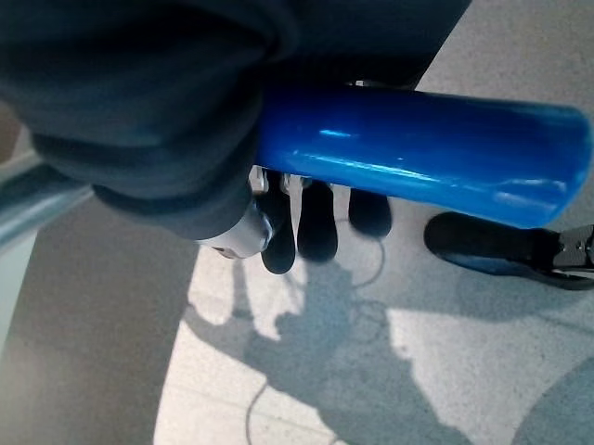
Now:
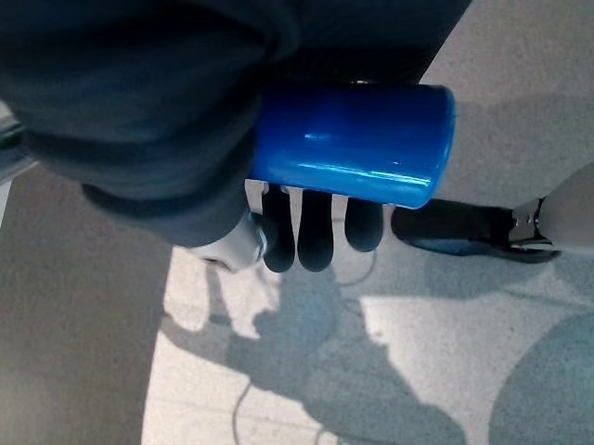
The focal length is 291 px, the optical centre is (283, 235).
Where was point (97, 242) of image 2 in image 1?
[130, 228]
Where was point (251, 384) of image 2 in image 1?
[267, 382]
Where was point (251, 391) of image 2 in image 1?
[267, 390]
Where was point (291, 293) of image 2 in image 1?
[315, 296]
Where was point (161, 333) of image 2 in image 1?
[183, 322]
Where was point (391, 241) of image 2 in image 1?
[422, 253]
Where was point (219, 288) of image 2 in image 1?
[243, 284]
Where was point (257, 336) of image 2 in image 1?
[277, 336]
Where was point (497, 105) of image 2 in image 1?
hidden
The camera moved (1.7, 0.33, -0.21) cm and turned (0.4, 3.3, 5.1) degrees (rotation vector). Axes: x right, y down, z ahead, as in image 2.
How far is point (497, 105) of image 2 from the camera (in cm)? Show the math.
In image 1: hidden, so can't triangulate
Depth ~ 40.9 cm
